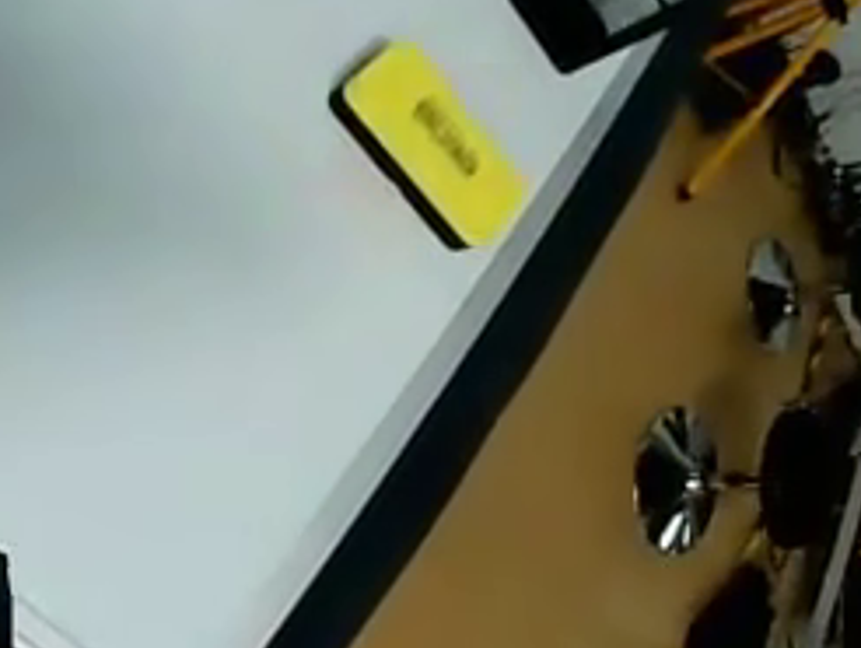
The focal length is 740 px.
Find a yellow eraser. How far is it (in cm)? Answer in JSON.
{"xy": [397, 106], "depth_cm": 36.1}
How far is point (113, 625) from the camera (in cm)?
25.0
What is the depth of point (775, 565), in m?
1.964
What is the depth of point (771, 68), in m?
2.143
